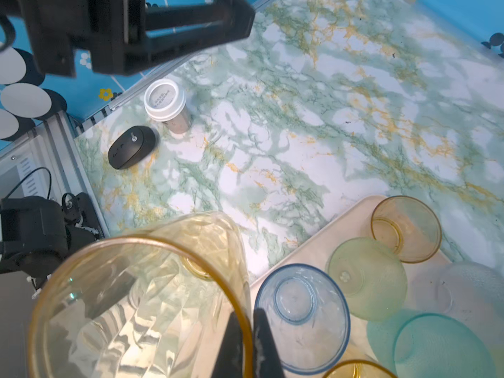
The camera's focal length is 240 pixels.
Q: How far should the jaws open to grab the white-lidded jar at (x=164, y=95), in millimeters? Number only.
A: 65
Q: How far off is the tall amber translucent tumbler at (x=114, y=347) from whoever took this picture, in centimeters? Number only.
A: 12.1
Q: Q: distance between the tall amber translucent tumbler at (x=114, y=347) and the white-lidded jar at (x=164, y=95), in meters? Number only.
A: 0.376
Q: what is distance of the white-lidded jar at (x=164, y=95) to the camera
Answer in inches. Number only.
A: 16.3
